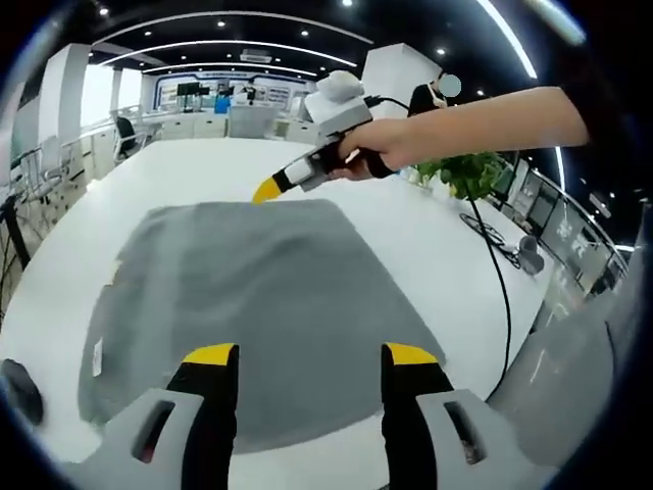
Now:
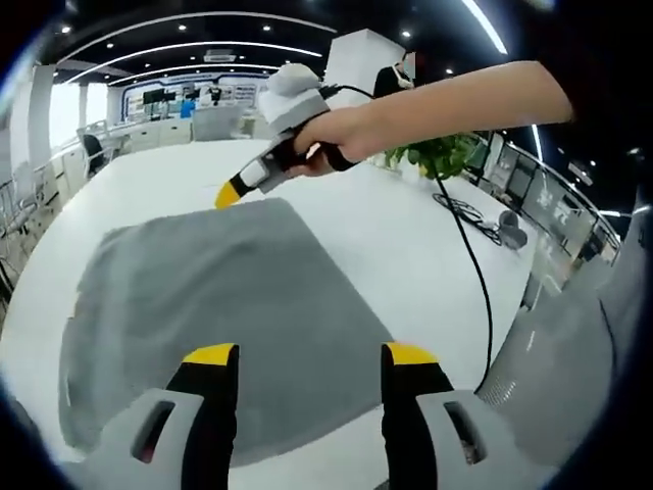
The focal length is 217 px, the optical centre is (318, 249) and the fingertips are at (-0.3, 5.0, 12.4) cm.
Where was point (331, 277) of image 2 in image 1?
[376, 278]
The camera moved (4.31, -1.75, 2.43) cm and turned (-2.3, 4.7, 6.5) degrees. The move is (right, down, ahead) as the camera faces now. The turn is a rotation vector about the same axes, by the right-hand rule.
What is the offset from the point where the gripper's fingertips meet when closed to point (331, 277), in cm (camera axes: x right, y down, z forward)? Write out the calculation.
In image 1: (376, 278)
Lens distortion: too large to triangulate
Depth by eye ≈ 27.1 cm
Right of the camera = (x - centre x) · depth / focal length = (331 - 318) · 27.1 / 217 = 1.6 cm
Down from the camera = (y - centre y) · depth / focal length = (277 - 249) · 27.1 / 217 = 3.5 cm
Offset = (right, down, depth) - fingertips = (1.6, 3.5, 27.1) - (-0.3, 5.0, 12.4) = (1.9, -1.5, 14.7) cm
Between the fingers? no
